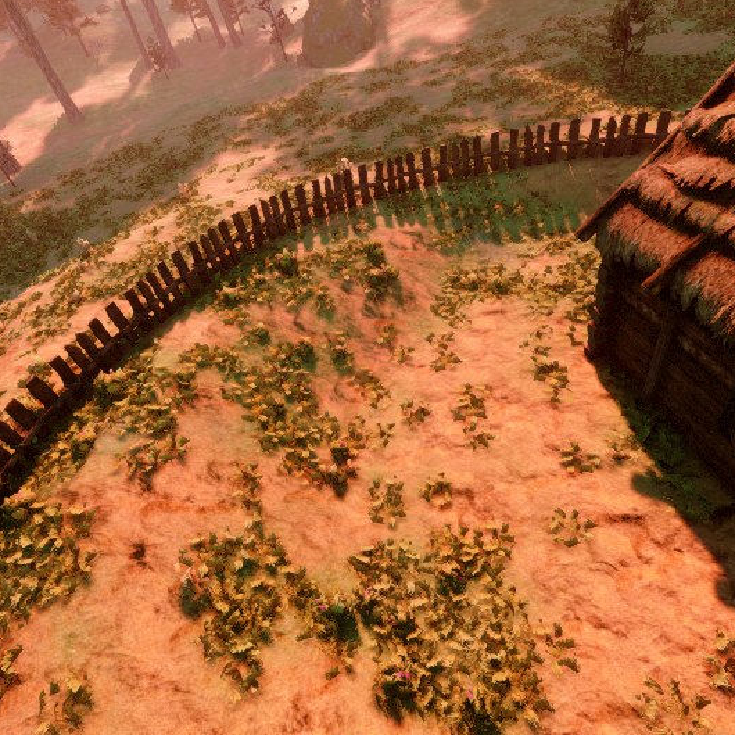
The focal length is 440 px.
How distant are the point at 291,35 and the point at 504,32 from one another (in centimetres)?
2537

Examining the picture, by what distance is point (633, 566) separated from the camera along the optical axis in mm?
7476

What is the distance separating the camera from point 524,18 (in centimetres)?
3190

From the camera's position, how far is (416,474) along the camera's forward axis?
31.7ft

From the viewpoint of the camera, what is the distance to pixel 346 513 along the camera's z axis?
9166 mm

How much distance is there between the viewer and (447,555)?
27.1ft

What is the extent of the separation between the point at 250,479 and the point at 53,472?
3486 mm

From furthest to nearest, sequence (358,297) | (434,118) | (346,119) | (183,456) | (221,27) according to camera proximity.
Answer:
(221,27) > (346,119) > (434,118) > (358,297) > (183,456)

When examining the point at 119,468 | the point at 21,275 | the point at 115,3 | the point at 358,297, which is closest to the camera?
the point at 119,468

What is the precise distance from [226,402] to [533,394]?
280 inches

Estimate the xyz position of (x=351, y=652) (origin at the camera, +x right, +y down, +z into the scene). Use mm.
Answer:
(-268, 4684, 7018)

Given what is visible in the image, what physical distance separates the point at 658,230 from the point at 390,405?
6.46 m

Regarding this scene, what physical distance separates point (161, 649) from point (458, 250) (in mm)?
13767

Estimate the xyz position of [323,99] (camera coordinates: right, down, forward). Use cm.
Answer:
(-295, -1759, 3020)

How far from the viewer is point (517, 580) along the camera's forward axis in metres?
7.68

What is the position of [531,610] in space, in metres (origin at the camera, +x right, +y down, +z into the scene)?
(2.73, 4.07, 7.29)

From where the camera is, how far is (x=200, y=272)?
12.7 meters

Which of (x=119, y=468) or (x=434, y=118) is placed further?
(x=434, y=118)

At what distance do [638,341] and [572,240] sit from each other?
6331 millimetres

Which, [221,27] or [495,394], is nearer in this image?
[495,394]

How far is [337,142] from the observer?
23.9 meters

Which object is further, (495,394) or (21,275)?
(21,275)

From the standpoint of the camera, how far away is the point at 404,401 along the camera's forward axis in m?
11.3
